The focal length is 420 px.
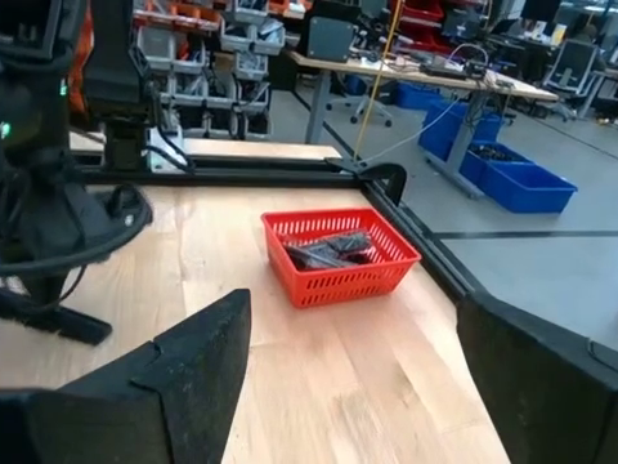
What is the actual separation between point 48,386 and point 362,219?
36.9 centimetres

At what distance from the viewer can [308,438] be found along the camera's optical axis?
0.312m

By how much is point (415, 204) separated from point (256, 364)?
7.971 ft

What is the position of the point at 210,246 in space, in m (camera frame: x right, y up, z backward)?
(-0.116, -0.018, -0.491)

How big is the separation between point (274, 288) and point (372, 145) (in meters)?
3.131

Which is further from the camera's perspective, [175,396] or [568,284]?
[568,284]

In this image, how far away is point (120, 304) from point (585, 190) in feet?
13.180

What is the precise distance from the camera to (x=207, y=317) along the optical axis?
0.281 ft

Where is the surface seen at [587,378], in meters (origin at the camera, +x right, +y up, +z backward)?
(0.042, -0.022, -0.061)

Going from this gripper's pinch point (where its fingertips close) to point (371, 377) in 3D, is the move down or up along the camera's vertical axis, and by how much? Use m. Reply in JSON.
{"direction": "down", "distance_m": 0.111}

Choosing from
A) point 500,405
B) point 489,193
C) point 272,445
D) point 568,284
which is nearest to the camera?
point 500,405

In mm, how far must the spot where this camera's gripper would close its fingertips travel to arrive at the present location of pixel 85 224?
245

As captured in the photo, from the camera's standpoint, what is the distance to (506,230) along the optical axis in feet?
8.478

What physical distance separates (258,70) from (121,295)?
1917 mm

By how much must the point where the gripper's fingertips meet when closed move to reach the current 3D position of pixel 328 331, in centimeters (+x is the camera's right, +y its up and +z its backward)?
(0.8, -8.0, -30.2)

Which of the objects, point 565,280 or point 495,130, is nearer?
point 565,280

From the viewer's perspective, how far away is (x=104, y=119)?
527mm

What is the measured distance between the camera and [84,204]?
0.295 meters

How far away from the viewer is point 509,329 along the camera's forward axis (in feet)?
0.266

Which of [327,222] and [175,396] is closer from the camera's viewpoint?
[175,396]

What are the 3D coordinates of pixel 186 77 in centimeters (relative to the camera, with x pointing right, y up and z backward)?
(-60.8, 76.1, -206.2)

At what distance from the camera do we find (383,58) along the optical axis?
7.310ft

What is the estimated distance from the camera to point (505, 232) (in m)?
2.546

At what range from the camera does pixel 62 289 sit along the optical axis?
1.170ft

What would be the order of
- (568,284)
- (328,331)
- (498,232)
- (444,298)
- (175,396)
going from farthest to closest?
(498,232), (568,284), (444,298), (328,331), (175,396)

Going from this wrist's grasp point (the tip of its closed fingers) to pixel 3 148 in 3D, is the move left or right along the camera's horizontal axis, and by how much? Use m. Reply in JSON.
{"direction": "left", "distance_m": 0.169}

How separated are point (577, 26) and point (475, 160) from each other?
3164 millimetres
